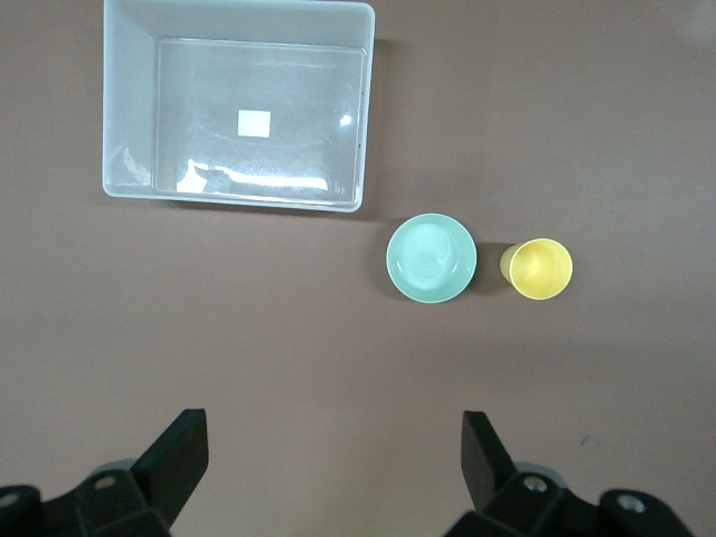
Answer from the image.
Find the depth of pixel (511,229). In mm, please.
around 614 mm

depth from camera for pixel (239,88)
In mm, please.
around 605 mm

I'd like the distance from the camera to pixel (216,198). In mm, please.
around 606 mm

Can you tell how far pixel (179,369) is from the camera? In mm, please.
around 652 mm

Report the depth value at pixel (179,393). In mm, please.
around 656 mm

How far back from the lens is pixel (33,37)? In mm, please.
around 607 mm

